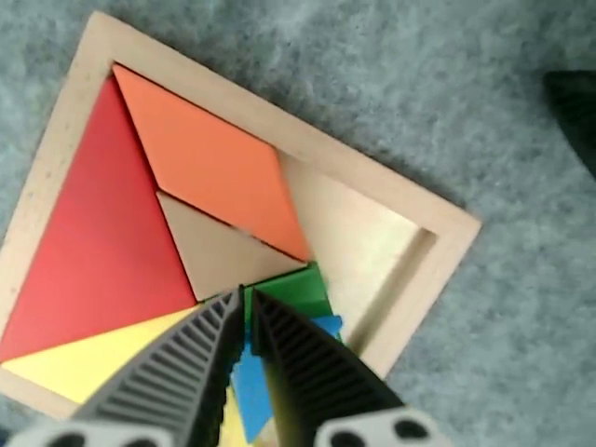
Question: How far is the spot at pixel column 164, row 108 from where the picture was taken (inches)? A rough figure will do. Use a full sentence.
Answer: Relative to the camera, the spot at pixel column 164, row 108 sits at a depth of 4 inches.

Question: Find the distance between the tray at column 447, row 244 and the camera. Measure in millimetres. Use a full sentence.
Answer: The depth of the tray at column 447, row 244 is 121 millimetres.

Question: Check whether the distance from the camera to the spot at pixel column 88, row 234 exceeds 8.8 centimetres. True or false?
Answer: True

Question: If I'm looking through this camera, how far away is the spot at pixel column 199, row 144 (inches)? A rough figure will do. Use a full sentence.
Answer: Measured from the camera, the spot at pixel column 199, row 144 is 4 inches away.

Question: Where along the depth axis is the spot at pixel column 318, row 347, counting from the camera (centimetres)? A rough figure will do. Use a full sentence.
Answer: The estimated depth of the spot at pixel column 318, row 347 from the camera is 10 centimetres.

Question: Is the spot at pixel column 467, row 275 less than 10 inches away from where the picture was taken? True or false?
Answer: True

